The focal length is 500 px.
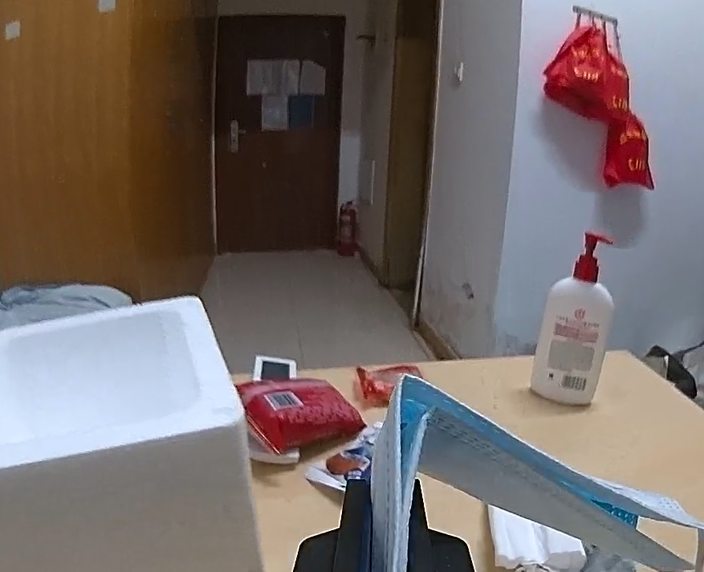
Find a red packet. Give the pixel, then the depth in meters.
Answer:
(301,410), 0.416 meters

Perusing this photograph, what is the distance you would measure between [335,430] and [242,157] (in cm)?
380.0

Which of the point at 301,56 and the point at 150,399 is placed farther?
the point at 301,56

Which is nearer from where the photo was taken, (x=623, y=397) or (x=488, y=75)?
(x=623, y=397)

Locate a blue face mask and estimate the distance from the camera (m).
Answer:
(506, 458), 0.101 m

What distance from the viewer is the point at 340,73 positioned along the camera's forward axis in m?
3.859

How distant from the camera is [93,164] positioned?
145.7 centimetres

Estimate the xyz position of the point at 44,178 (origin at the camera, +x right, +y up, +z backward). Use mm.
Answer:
(-1043, 406, -1432)

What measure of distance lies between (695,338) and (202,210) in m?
3.074

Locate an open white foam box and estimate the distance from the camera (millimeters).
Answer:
[88, 450], 179 millimeters

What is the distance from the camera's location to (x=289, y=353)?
2350mm

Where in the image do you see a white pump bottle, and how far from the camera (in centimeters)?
[574,337], 50.0 centimeters

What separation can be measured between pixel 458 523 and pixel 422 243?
7.196 feet

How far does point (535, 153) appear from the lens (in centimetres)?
159.4

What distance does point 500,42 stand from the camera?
5.299ft

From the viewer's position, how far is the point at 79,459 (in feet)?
0.582

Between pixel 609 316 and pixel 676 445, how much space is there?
0.540 ft

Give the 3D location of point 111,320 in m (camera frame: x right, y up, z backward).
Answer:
(-0.172, -0.019, -0.323)

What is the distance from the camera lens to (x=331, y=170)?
409.7 cm

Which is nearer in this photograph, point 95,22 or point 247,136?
point 95,22

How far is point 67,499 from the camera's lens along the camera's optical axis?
0.179 meters
